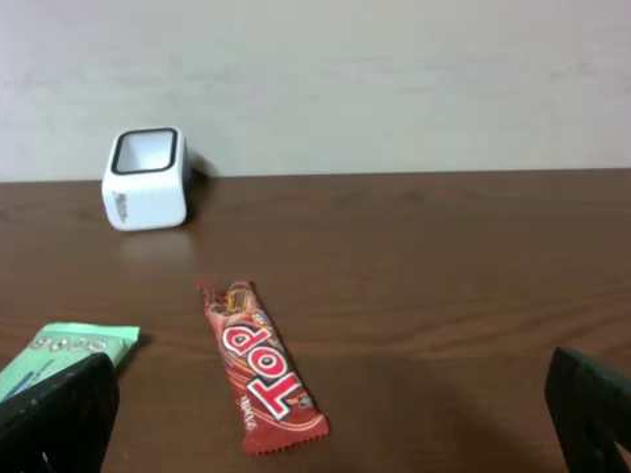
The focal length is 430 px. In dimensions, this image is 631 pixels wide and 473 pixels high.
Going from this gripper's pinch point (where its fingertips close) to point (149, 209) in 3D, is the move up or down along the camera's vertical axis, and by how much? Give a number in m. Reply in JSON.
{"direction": "up", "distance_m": 0.065}

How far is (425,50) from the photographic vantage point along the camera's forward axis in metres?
0.520

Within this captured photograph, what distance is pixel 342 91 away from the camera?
0.550 metres

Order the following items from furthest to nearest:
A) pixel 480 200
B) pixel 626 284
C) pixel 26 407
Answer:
pixel 480 200, pixel 626 284, pixel 26 407

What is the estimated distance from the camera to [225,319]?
336 millimetres

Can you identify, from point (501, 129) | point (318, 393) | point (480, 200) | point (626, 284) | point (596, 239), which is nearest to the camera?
point (318, 393)

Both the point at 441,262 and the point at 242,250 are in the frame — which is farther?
the point at 242,250

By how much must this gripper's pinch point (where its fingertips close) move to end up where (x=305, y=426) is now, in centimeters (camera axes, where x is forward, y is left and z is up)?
(16.7, 0.8, -8.2)

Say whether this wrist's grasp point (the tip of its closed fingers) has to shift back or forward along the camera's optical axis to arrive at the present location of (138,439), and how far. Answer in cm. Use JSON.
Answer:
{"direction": "forward", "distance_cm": 17.6}

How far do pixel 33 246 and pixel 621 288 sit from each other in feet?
1.966

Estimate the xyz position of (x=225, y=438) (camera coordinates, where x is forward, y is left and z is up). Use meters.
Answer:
(0.268, 0.056, -0.127)

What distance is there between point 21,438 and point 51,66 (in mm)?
626

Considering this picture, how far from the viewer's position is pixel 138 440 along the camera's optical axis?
0.270 meters

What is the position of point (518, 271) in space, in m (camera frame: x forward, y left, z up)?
(0.396, -0.191, -0.033)

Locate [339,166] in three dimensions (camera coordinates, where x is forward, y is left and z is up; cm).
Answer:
(60.3, -3.5, 10.0)

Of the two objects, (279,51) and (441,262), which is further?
(279,51)

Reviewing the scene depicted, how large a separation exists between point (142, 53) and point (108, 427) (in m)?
0.553

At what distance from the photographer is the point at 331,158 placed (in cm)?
59.8

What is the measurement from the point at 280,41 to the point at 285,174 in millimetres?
176

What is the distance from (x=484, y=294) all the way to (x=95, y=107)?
54.3cm

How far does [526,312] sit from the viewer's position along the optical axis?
35.0cm

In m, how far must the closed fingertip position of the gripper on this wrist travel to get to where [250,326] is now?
0.239

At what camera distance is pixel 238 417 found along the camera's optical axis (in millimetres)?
281

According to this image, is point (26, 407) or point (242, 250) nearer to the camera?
point (26, 407)

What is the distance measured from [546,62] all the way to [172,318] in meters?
0.525

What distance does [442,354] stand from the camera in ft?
1.038

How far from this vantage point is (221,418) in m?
0.281
